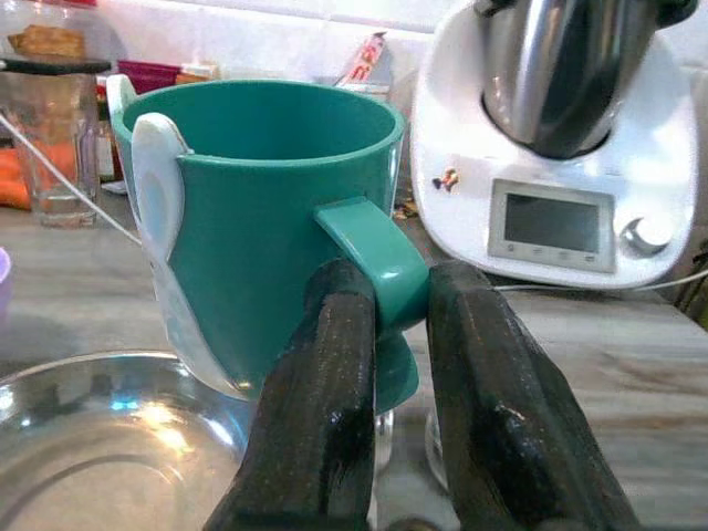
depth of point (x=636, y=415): 30.0 centimeters.
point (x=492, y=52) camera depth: 51.9 centimeters.
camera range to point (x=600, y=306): 44.9 centimeters.
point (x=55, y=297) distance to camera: 35.1 centimeters.
